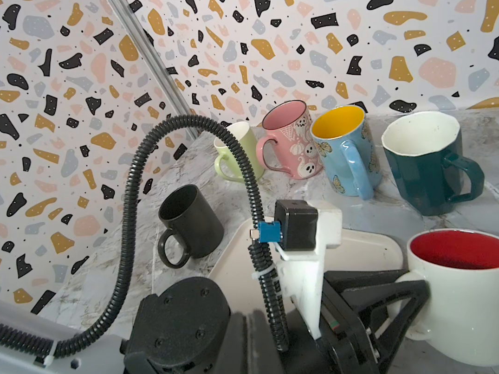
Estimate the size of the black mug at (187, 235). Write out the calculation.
Actual size ≈ 11.6 cm
Edge pixels: (164, 200), (201, 257)
Size in pixels = √((201 - 164)² + (257 - 200)²) = 68 px
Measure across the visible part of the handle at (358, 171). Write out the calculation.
Actual size ≈ 8.4 cm
Edge pixels: (346, 140), (369, 199)
Size in pixels = √((369 - 346)² + (199 - 140)²) = 63 px
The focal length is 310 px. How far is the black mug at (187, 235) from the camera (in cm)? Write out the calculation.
Distance = focal length · actual size / size in pixels = 310 · 11.6 / 68 = 52.9 cm
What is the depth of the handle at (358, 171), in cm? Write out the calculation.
Distance = focal length · actual size / size in pixels = 310 · 8.4 / 63 = 41.3 cm
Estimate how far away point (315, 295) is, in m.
0.23
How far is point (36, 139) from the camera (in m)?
0.72
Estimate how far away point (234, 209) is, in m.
0.62
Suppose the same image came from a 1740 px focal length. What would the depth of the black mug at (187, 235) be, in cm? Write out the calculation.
Distance = focal length · actual size / size in pixels = 1740 · 11.6 / 68 = 296.8 cm
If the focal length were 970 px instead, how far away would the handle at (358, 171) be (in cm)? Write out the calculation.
Distance = focal length · actual size / size in pixels = 970 · 8.4 / 63 = 129.3 cm
